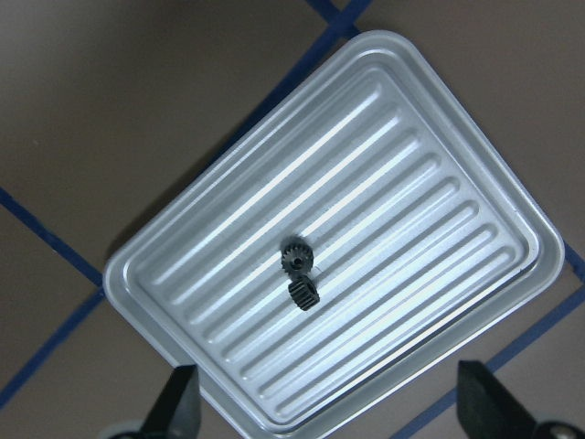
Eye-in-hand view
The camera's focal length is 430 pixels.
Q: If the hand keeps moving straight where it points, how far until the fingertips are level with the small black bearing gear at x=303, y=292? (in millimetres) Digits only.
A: 118
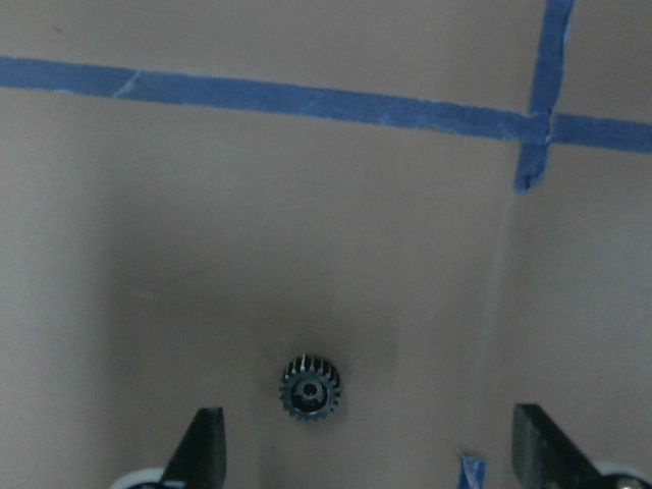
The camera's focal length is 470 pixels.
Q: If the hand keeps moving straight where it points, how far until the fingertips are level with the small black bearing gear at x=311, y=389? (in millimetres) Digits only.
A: 14
